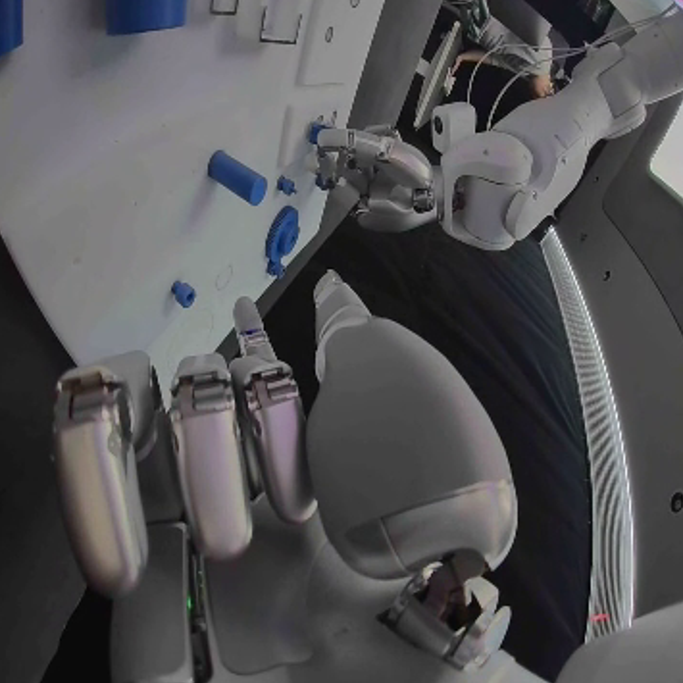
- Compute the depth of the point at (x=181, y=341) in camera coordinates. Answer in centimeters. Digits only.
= 21.3
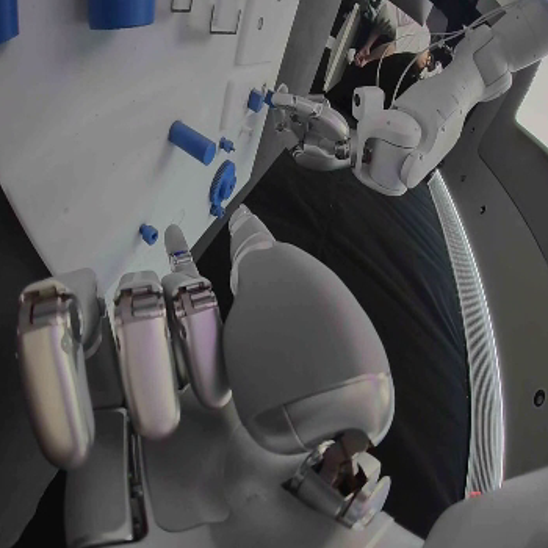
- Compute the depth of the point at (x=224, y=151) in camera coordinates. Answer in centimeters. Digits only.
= 27.0
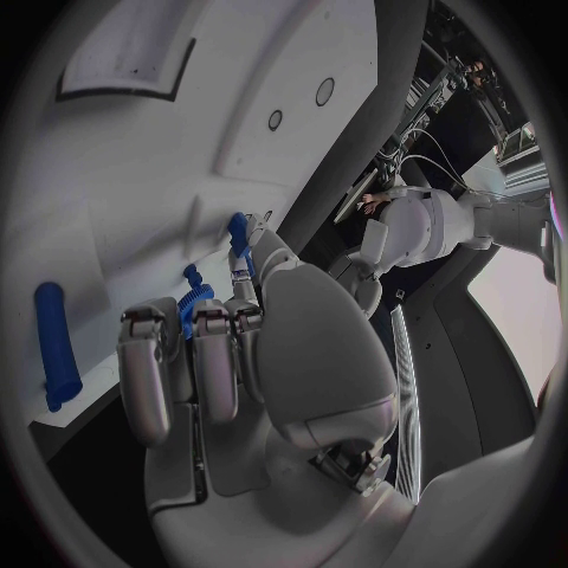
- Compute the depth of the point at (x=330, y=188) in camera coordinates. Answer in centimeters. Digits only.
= 33.7
